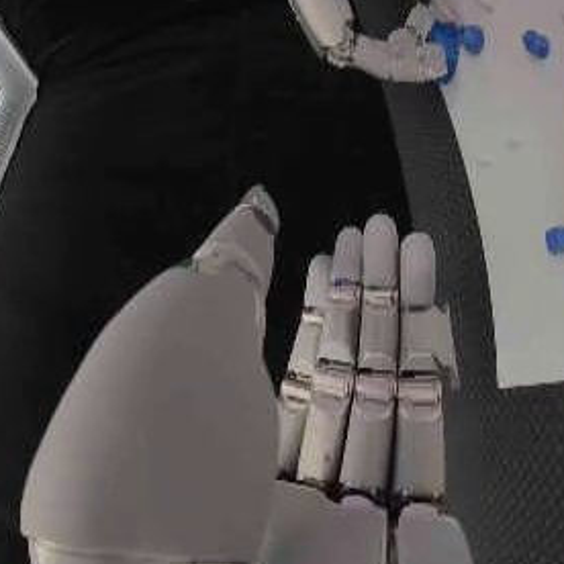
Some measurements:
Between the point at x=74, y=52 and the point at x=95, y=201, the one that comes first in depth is the point at x=95, y=201.
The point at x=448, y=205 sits 30 centimetres from the camera.
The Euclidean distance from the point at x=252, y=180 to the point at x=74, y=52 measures 149 centimetres.
